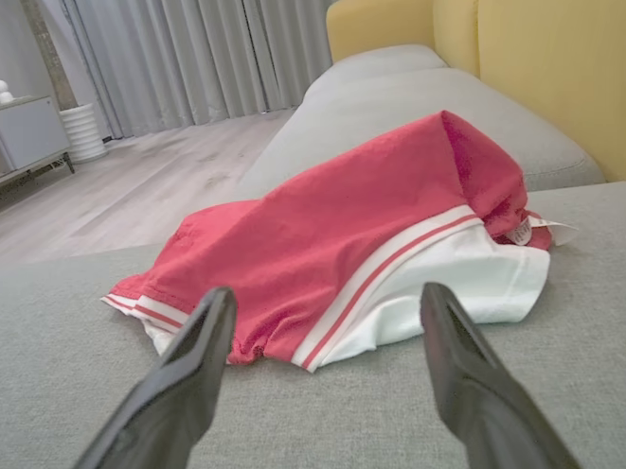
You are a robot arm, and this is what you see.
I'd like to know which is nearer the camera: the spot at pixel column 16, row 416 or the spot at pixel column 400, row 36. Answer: That would be the spot at pixel column 16, row 416.
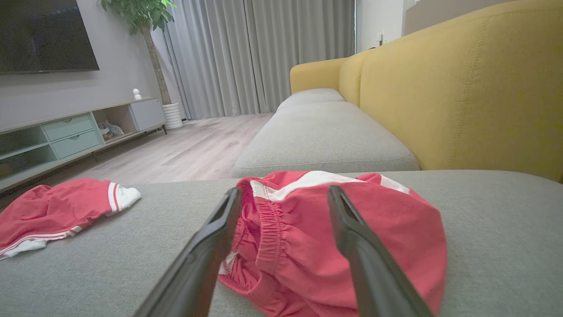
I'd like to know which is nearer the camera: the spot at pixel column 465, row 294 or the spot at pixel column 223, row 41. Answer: That would be the spot at pixel column 465, row 294.
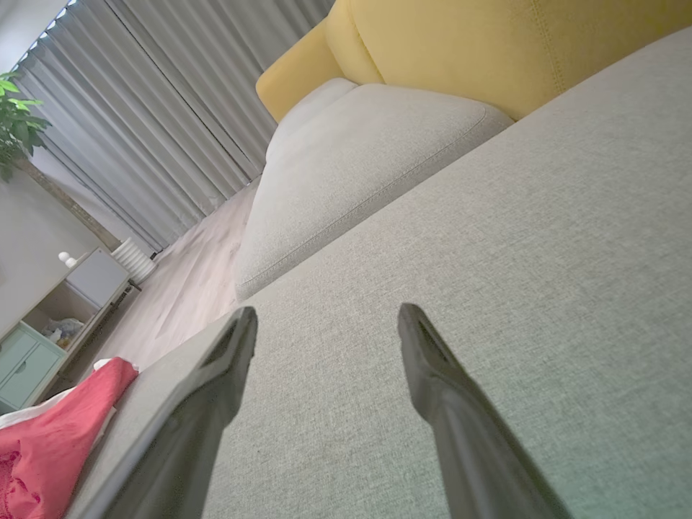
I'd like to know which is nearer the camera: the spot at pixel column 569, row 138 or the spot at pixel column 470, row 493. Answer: That would be the spot at pixel column 470, row 493.
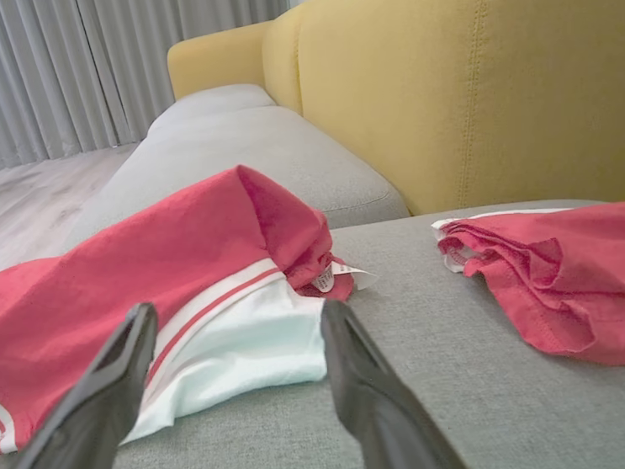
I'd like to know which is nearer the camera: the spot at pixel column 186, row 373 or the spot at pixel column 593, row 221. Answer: That would be the spot at pixel column 186, row 373.
